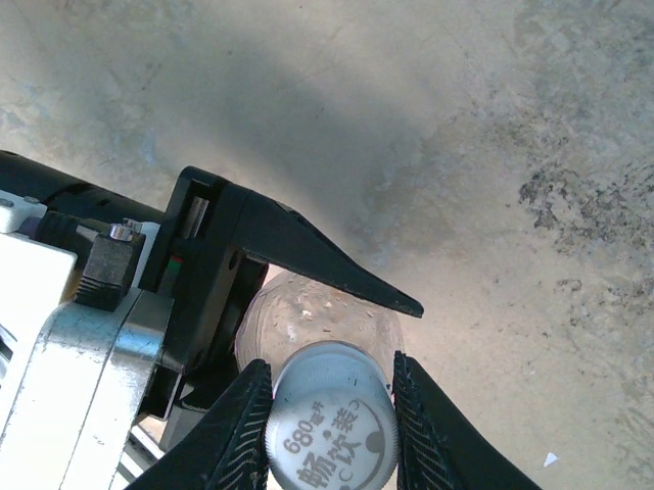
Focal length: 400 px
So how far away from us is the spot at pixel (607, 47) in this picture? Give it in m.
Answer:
0.338 m.
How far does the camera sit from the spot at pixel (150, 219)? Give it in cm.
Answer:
Roughly 16.6 cm from the viewpoint.
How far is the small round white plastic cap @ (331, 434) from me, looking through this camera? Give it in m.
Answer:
It's 0.083 m away.
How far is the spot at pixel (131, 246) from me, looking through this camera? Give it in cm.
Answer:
Estimated at 8.8 cm.
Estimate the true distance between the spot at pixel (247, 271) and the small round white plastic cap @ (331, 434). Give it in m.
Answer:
About 0.110 m.
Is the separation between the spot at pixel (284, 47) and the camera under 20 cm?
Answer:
No
